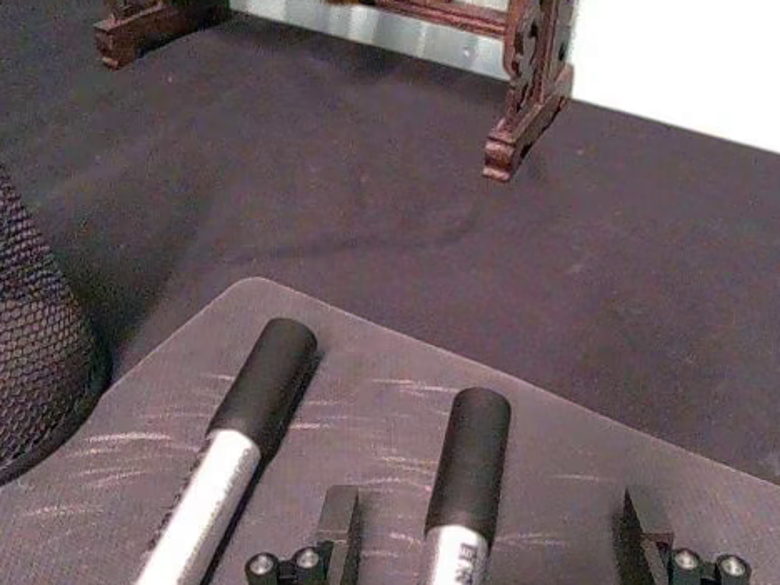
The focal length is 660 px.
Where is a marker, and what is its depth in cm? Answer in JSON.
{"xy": [244, 435], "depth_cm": 18.9}
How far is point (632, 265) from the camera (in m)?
0.276
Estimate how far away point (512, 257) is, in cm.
27.7
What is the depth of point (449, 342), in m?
0.241
